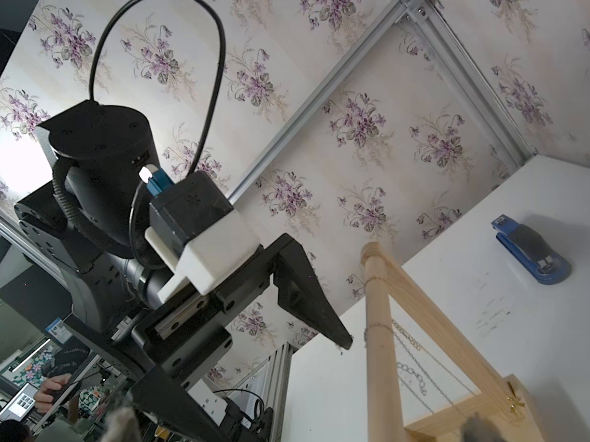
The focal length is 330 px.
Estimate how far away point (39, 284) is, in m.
0.953
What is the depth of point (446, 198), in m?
0.771
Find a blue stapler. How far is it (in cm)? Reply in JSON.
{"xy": [547, 266], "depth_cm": 42.9}
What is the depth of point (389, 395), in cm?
17.2
